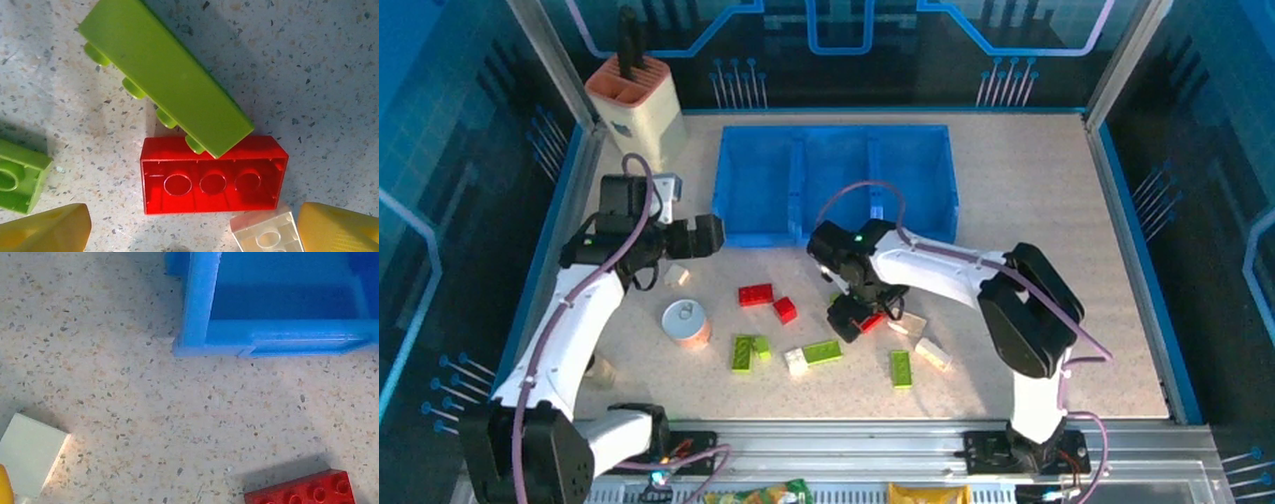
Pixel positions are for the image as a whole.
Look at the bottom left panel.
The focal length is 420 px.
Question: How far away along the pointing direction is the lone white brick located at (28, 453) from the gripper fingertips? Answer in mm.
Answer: 103 mm

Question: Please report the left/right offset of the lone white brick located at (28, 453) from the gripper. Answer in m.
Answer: 0.102 m to the left

